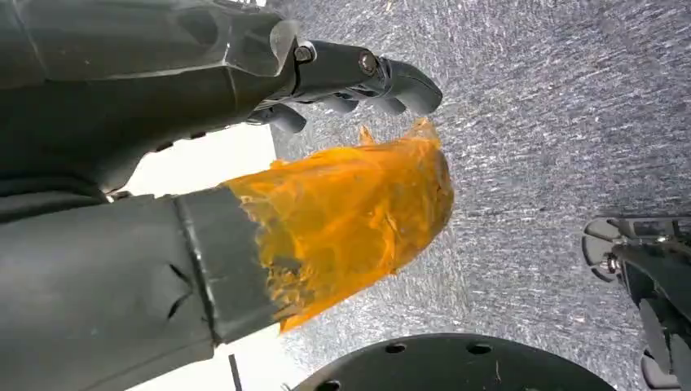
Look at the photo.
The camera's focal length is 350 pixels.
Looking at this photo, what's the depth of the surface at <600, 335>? 0.501 metres or so.
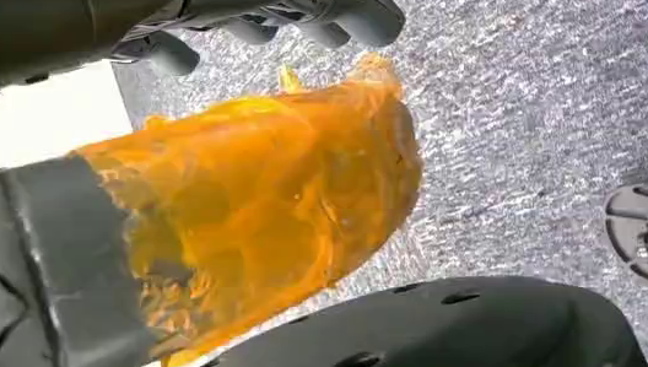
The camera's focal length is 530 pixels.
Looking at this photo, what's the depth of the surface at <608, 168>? 0.521 metres or so.
